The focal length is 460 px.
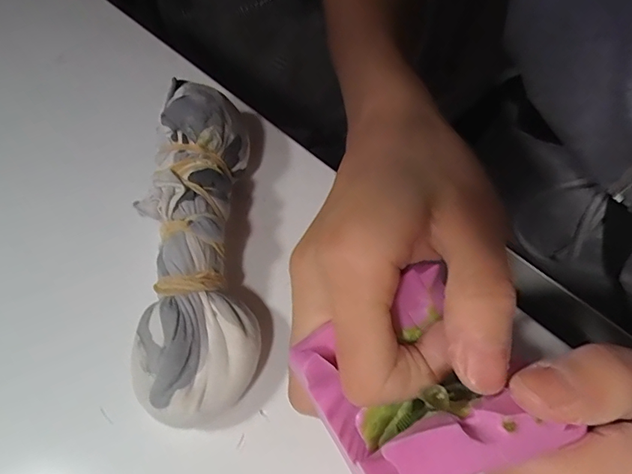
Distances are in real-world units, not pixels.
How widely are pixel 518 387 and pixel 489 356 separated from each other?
1.0 centimetres

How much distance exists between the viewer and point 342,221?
14.0 cm

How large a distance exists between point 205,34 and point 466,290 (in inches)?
34.46

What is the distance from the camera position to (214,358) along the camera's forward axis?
0.590 ft

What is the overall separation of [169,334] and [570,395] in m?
0.135

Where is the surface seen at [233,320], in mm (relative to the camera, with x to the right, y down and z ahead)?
(-33, 33, 183)

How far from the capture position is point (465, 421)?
4.63 inches

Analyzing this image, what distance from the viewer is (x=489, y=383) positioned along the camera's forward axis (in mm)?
119

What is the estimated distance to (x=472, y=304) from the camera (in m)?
0.124

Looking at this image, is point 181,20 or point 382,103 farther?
point 181,20

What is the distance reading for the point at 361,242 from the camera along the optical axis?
0.135m

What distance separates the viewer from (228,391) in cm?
17.7

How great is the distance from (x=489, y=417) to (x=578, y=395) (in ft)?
0.068

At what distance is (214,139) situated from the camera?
0.214 metres

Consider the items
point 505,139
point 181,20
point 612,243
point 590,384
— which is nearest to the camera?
point 590,384

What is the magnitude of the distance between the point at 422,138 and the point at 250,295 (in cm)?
10.9

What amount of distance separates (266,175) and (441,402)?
0.544 feet

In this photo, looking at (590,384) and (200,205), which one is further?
(200,205)

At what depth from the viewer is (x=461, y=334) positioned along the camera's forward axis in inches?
4.87

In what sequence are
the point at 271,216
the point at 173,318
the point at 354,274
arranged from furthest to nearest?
the point at 271,216, the point at 173,318, the point at 354,274

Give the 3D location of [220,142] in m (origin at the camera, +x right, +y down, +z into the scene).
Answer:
(-0.045, -0.045, 0.217)

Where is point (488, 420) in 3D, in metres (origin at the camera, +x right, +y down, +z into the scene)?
(0.043, 0.045, 0.114)

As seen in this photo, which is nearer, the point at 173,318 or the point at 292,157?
the point at 173,318
